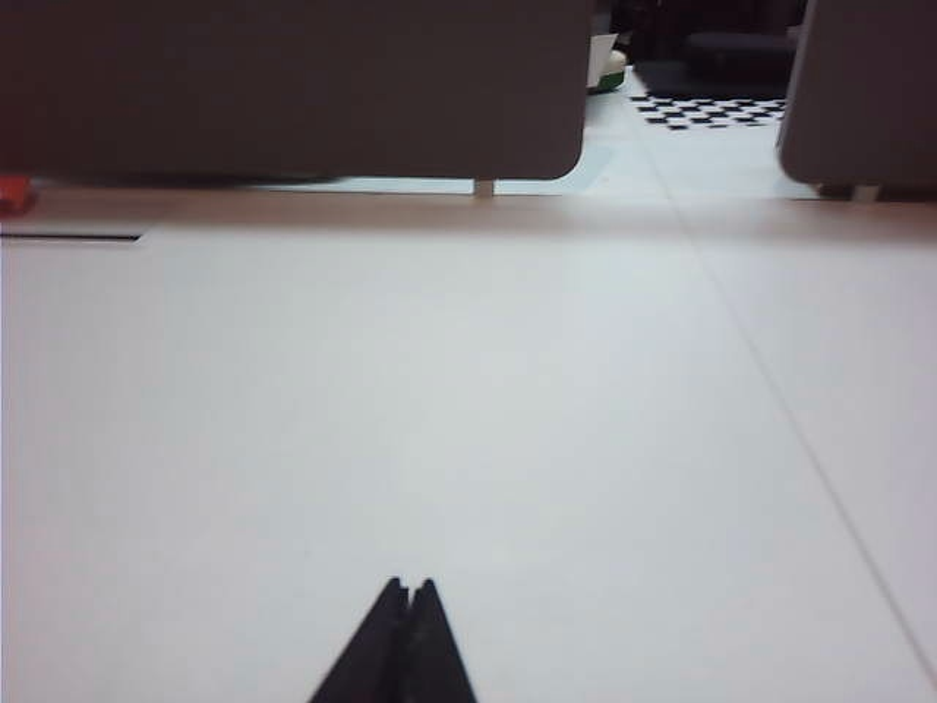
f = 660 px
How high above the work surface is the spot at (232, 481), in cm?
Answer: Its height is 0.0 cm.
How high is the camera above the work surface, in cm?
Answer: It's 26.5 cm up.
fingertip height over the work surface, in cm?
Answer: I'd estimate 18.1 cm.
